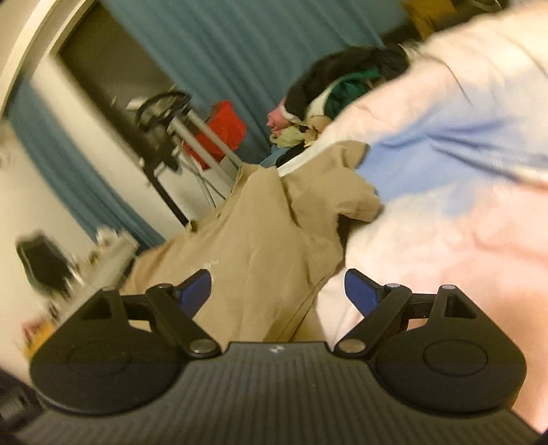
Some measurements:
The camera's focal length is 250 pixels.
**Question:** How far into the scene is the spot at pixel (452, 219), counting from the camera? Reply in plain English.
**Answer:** Seen from the camera, the spot at pixel (452, 219) lies at a depth of 17.4 cm.

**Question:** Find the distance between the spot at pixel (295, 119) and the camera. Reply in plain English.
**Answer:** The spot at pixel (295, 119) lies at roughly 100.5 cm from the camera.

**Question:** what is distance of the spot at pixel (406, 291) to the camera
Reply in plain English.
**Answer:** The z-distance from the camera to the spot at pixel (406, 291) is 8.4 cm.

